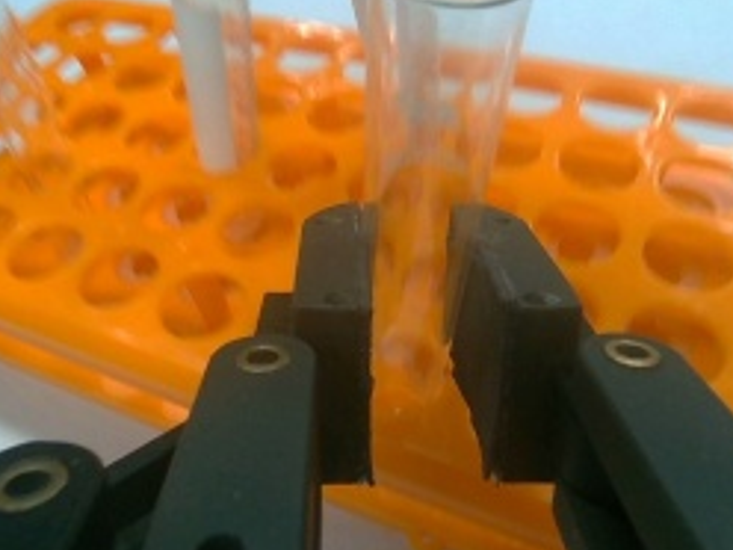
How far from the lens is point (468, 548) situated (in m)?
0.109

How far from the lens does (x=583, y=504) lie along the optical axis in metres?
0.076

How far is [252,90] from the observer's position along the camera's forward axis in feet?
0.496

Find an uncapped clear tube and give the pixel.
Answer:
(433, 134)

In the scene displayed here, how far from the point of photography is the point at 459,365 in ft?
0.305

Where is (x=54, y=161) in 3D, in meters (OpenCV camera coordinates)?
(-0.083, -0.031, 0.171)

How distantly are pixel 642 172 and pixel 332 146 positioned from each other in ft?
0.244

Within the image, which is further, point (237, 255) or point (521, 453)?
point (237, 255)

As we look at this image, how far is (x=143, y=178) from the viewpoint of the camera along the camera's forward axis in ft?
0.533

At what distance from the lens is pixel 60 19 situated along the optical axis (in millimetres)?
222

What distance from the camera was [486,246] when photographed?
0.089 m

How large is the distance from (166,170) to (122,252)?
28 mm

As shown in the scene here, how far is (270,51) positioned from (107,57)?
2.11 inches

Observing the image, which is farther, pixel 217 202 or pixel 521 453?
pixel 217 202

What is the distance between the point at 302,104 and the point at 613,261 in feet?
0.302

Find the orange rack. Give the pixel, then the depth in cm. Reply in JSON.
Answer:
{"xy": [696, 178], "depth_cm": 14.7}

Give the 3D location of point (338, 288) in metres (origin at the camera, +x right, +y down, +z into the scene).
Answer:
(-0.004, 0.002, 0.081)

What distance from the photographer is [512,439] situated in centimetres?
8.2

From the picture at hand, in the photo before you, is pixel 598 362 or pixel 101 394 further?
pixel 101 394
